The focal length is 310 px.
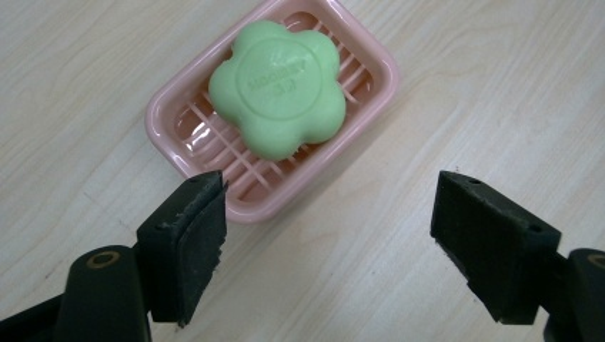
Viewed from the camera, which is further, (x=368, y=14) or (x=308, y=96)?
(x=368, y=14)

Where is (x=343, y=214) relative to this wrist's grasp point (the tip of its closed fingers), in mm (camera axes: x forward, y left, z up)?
(73, -15, -19)

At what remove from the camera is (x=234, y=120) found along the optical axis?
14.0 centimetres

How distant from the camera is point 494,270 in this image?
74mm

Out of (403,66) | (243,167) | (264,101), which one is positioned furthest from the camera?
(403,66)

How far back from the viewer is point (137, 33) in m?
0.19

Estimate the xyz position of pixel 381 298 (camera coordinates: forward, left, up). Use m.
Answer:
(0.184, -0.047, -0.076)

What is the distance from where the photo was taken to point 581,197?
0.20m

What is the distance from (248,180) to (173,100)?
56mm

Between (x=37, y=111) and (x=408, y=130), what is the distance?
22.3 cm

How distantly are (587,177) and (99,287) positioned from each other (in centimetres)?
26.5

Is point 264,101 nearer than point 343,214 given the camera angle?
Yes

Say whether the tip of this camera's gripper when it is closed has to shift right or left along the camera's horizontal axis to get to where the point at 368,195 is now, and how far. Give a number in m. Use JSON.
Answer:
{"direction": "right", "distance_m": 0.031}

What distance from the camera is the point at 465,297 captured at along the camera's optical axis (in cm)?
18.7

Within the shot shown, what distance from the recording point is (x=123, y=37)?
18.8 centimetres

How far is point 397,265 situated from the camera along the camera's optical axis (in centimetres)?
18.6

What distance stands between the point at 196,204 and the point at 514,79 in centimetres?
21.9

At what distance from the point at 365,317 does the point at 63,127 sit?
211 millimetres

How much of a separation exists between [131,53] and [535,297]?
22.0 cm

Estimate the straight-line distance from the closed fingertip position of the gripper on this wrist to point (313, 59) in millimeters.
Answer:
63

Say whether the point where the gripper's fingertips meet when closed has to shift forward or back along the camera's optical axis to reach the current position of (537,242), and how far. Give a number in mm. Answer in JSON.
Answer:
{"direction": "back", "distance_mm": 48}

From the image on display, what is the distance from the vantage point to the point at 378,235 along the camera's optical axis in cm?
18.7

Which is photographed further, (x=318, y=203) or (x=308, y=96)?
(x=318, y=203)

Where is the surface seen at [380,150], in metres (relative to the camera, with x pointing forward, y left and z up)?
(0.192, -0.048, 0.013)

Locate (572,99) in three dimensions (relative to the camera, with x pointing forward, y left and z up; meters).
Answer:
(0.204, -0.179, 0.048)

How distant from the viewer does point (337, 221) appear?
186 mm

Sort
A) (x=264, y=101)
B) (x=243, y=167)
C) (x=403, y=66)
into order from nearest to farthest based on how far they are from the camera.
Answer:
(x=264, y=101), (x=243, y=167), (x=403, y=66)
